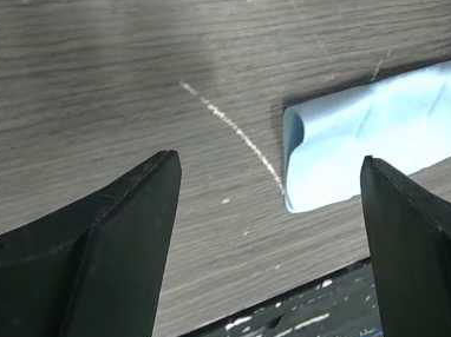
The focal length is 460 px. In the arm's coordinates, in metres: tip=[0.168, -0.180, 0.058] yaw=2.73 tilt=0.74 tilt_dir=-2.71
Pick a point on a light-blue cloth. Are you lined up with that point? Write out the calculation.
Light-blue cloth: pixel (414, 118)
Going straight down, the gripper lands at: (209, 118)
Offset right in the image ≈ 0.114 m
Offset up in the image ≈ -0.019 m
Image right, in the arm's axes = (cos(yaw), sin(yaw)) = (cos(2.73), sin(2.73)) = (-0.916, 0.400)
Image up, in the arm's axes = (-sin(yaw), cos(yaw)) = (-0.400, -0.916)
Move = offset right × image right + offset up × image up = 0.114 × (-0.916, 0.400) + (-0.019) × (-0.400, -0.916) = (-0.097, 0.063) m
Target = tip + move = (0.168, -0.180) + (-0.097, 0.063) = (0.071, -0.117) m
Distance to move = √((-0.097)² + 0.063²) = 0.116 m
Lined up (within 0.02 m)? 0.116 ≥ 0.02, so no
